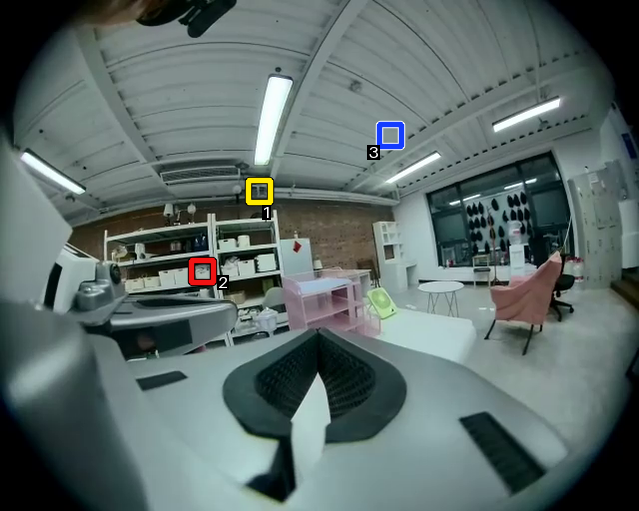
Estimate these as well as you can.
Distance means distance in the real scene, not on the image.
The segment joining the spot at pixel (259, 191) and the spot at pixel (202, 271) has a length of 1.73 m.
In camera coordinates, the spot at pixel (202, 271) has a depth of 1.93 m.
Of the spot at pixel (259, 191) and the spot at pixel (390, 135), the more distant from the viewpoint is the spot at pixel (259, 191).
